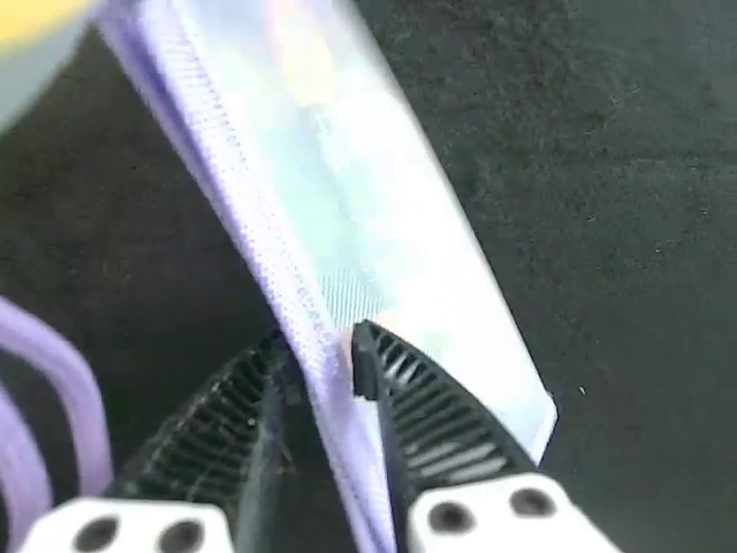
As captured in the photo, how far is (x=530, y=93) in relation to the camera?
0.784ft

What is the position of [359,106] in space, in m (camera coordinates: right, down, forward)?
(-0.001, -0.061, 0.194)

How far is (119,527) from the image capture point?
0.075 meters

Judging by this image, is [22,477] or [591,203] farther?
[591,203]

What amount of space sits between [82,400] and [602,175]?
9.57 inches

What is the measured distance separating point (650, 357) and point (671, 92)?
0.439ft

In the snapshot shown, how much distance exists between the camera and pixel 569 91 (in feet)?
0.802

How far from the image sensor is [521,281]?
0.241 meters

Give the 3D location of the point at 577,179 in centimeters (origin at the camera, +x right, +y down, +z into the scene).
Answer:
(10.2, -4.3, 24.7)

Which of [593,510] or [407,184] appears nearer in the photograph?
[407,184]

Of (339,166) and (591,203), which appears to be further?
(591,203)

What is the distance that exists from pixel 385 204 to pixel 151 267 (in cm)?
9.2

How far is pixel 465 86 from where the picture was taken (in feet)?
0.754

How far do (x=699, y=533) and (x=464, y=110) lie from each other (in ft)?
0.846

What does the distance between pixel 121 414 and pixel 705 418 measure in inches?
11.28

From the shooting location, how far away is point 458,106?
0.752 feet

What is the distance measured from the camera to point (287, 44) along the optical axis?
18.1 cm

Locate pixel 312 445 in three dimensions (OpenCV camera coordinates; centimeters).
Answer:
(-2.0, 7.1, 21.3)

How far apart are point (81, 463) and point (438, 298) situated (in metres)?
0.144

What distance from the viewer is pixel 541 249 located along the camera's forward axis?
246mm

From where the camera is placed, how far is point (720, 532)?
285mm
